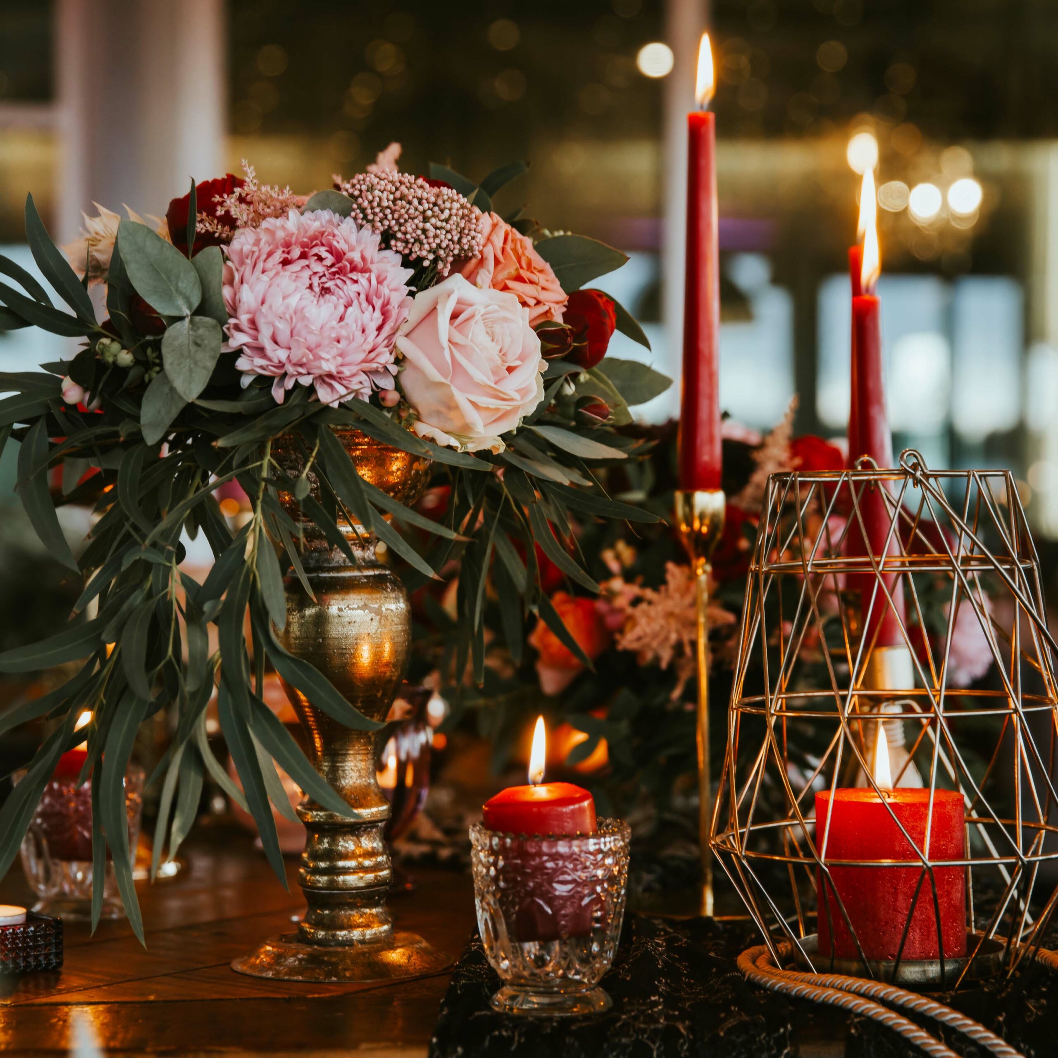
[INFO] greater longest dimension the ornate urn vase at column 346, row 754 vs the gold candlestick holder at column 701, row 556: The ornate urn vase.
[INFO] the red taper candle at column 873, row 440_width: 2.2 cm.
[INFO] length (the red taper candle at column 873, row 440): 26.8 cm.
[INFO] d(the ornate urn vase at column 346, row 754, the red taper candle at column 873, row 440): 34.7 cm.
